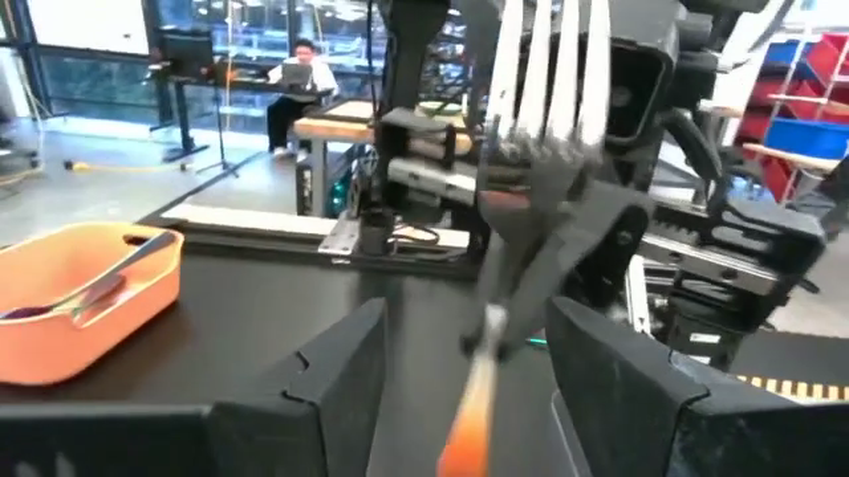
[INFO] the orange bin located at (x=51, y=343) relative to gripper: 0.337 metres to the left, 0.151 metres down, 0.217 metres forward.
